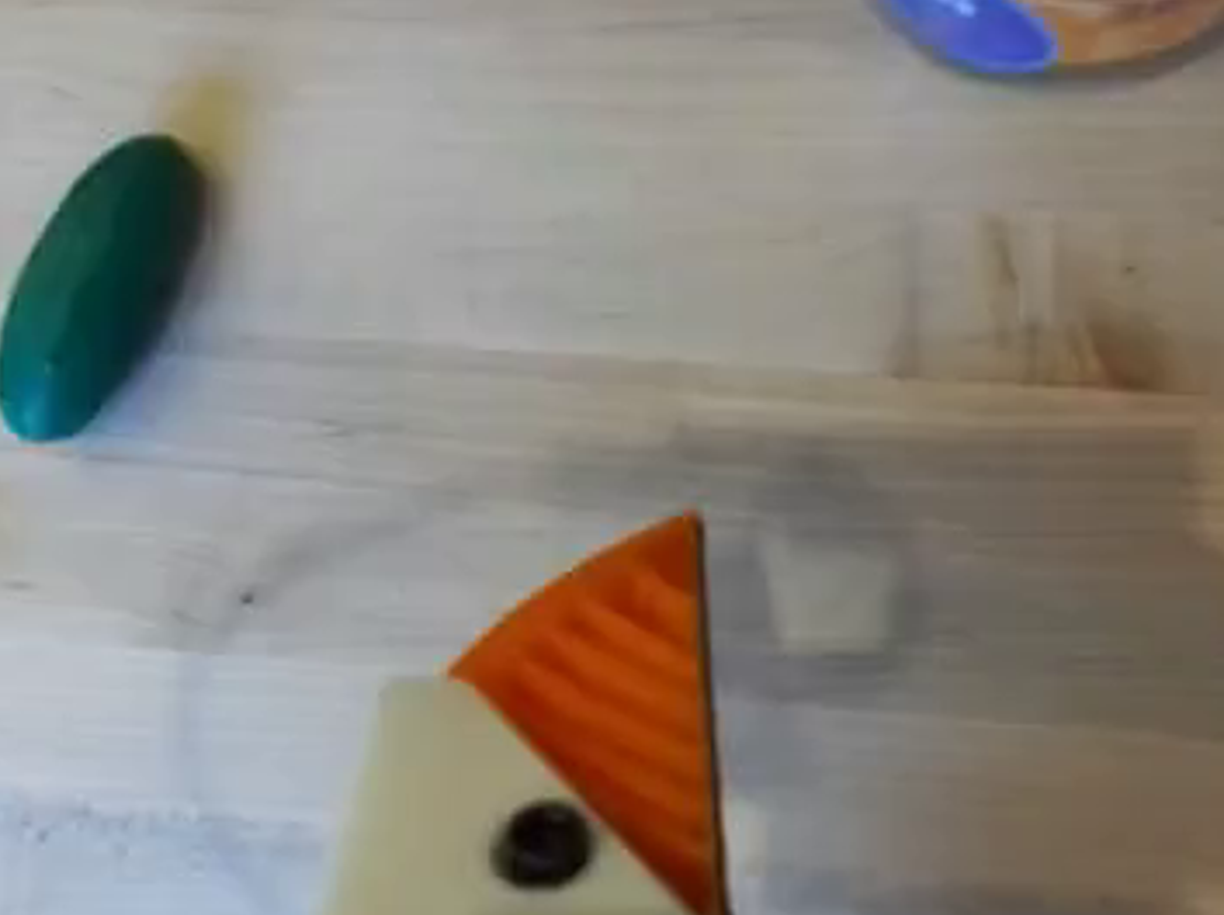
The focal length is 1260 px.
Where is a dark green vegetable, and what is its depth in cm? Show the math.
Pixel: (112, 251)
Endpoints: (18, 432), (178, 144)
Size in pixels = √((178 − 18)² + (432 − 144)²) = 329 px
Physical size ≈ 9.4 cm
Distance = focal length × physical size / size in pixels = 1260 × 9.4 / 329 = 36.0 cm
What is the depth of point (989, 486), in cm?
35.1
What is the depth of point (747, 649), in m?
0.351
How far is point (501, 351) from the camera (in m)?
0.369
